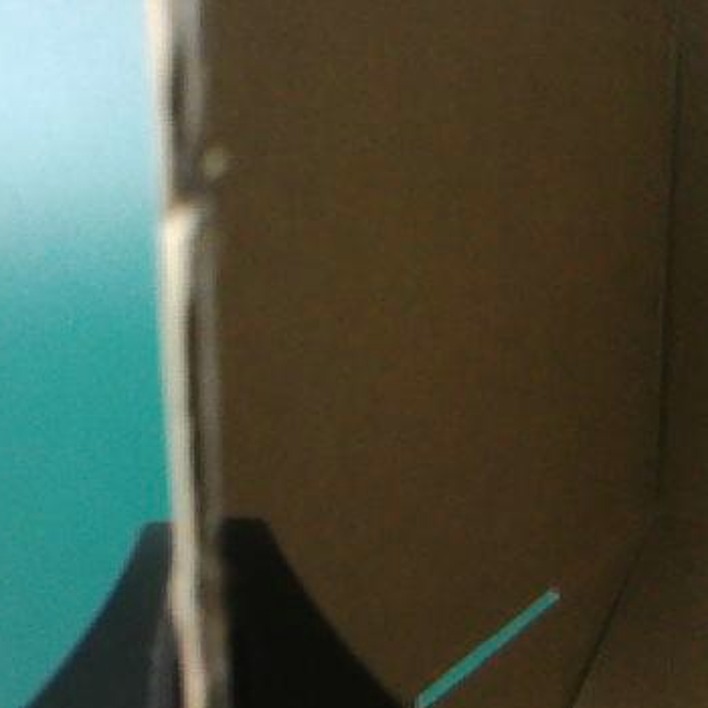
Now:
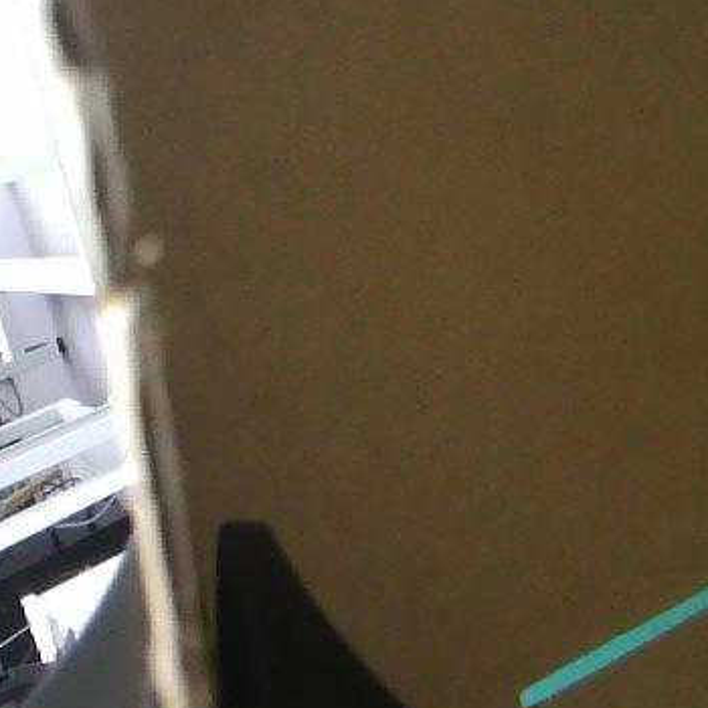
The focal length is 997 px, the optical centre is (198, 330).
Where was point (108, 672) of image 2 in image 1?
on the gripper
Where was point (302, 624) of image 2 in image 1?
on the gripper
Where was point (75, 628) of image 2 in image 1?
out of view
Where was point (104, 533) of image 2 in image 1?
out of view
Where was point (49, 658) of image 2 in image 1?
out of view
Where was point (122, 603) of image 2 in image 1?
on the gripper
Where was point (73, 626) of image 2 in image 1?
out of view
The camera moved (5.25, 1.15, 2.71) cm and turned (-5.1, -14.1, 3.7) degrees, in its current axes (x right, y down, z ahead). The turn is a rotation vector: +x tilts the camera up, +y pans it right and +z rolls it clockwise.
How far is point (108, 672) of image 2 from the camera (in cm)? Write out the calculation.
Match in image 1: it moves with the camera, so can't triangulate
Estimated depth ≈ 8.3 cm
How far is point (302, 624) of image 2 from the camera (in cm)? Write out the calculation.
Match in image 1: it moves with the camera, so can't triangulate
Estimated depth ≈ 9.1 cm
